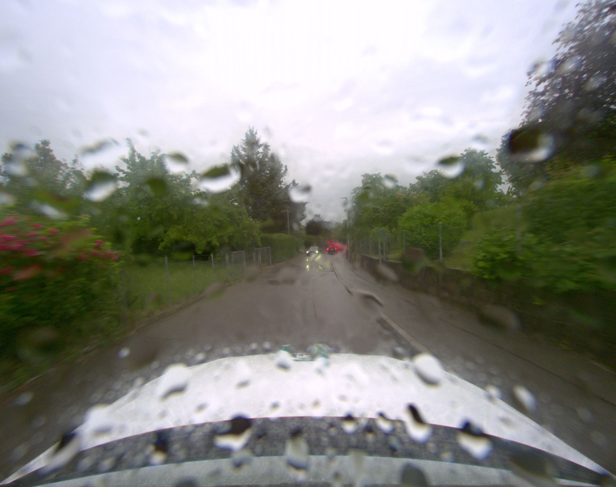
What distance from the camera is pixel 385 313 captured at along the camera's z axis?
586cm

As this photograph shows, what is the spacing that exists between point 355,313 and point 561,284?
3.82 m

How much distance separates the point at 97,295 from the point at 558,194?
25.2ft

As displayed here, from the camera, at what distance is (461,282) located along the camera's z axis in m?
5.94

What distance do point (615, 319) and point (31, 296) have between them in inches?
254

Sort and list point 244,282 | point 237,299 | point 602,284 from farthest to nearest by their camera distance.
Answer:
point 244,282
point 237,299
point 602,284

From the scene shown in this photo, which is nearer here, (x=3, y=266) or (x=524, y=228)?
(x=3, y=266)

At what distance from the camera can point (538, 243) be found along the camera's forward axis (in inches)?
187

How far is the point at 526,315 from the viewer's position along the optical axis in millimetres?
4130

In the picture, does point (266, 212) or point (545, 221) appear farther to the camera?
point (266, 212)

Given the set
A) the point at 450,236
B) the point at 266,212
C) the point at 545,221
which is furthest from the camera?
the point at 266,212

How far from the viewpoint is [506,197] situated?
219 inches

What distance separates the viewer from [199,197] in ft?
60.3

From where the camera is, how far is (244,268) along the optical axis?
15154mm

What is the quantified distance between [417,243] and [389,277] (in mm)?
1935

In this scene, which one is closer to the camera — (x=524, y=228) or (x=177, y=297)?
(x=524, y=228)

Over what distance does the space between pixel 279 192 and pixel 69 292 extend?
43.0 m

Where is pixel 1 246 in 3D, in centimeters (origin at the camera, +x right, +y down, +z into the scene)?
(-286, 2, 249)

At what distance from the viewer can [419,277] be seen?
8.05 m

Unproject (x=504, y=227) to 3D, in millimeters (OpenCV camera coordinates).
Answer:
(3524, -280, 5101)

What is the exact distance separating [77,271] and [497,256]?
21.0ft

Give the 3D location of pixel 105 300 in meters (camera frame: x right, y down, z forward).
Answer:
(-3.30, 0.92, 4.38)

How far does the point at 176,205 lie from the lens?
17.0 metres
